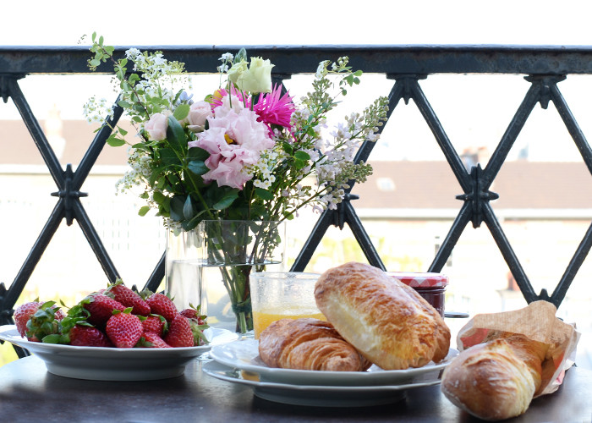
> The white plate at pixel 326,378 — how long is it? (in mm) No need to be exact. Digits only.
194
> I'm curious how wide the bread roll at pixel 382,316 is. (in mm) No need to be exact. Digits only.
69
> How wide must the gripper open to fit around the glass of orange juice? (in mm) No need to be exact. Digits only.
64
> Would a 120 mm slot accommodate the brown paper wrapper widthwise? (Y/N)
Y
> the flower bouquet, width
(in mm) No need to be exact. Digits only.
319
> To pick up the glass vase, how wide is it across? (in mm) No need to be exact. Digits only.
129
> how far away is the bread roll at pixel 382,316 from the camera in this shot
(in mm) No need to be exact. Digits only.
854
